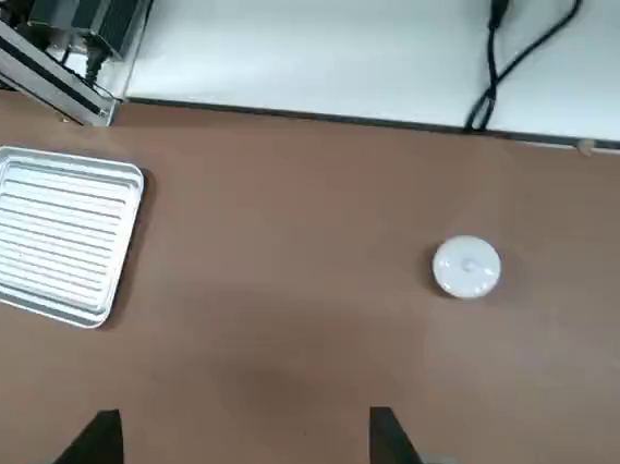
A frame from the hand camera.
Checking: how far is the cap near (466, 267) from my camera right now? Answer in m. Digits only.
0.342
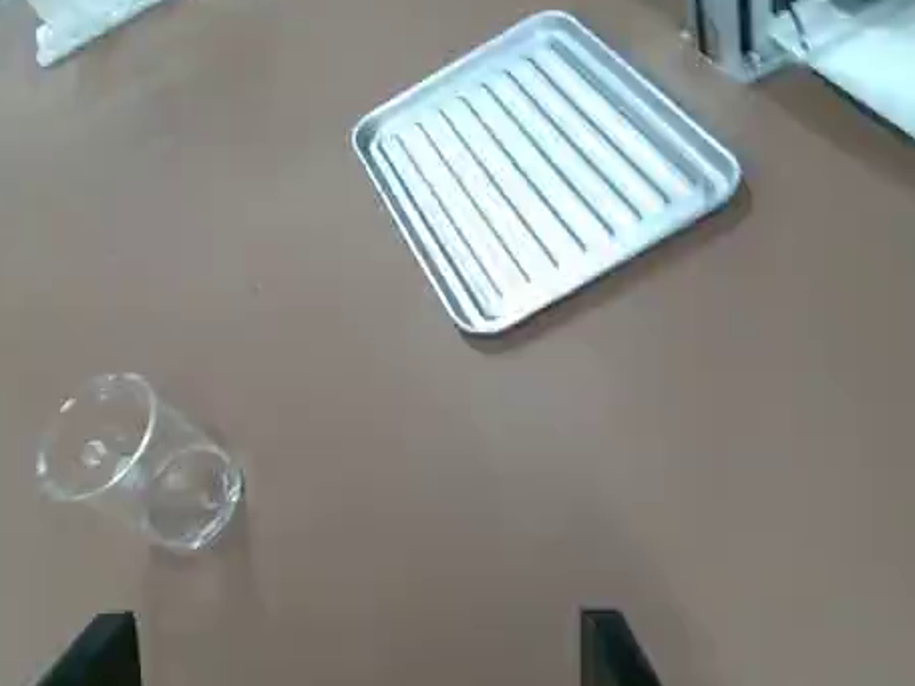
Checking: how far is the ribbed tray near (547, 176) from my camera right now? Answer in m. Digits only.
0.538
